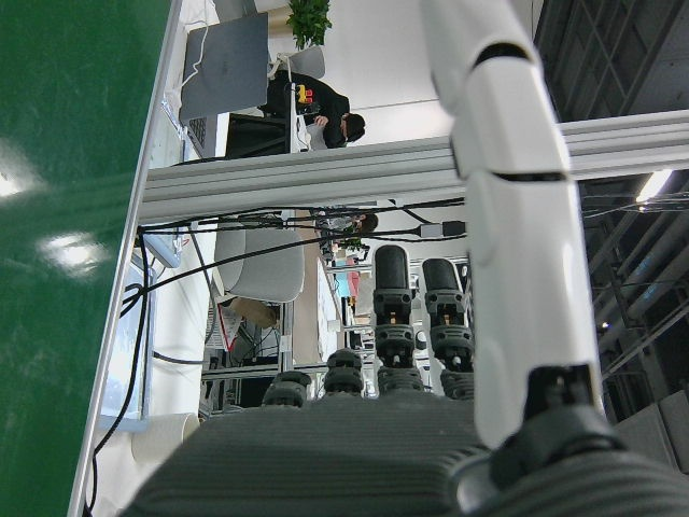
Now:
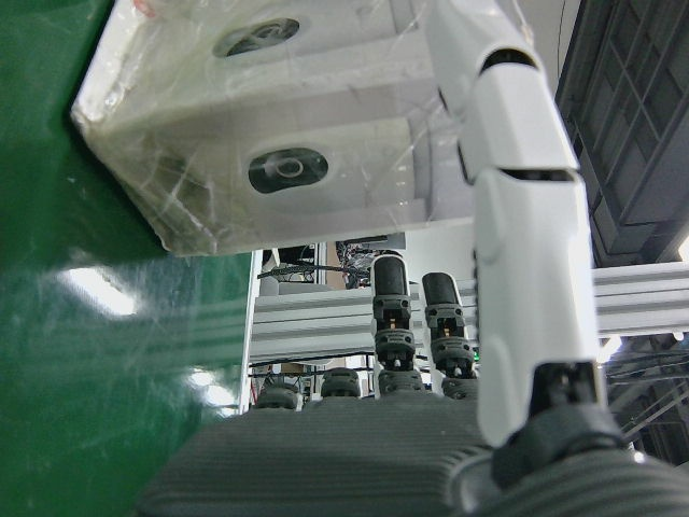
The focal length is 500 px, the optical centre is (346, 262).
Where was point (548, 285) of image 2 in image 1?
moved
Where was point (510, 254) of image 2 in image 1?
moved
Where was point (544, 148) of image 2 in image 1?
moved
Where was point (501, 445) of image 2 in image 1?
on the gripper
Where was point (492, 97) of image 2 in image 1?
moved
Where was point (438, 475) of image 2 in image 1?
on the gripper
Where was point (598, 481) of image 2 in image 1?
on the gripper
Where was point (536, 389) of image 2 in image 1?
on the gripper
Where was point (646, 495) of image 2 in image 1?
on the gripper
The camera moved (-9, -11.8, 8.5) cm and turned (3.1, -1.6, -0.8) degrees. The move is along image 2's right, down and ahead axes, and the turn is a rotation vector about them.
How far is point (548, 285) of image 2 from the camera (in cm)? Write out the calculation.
Same point in image 1: it moved, so can't triangulate
Depth ≈ 8.6 cm
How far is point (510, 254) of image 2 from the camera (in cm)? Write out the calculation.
Same point in image 1: it moved, so can't triangulate
Depth ≈ 8.9 cm
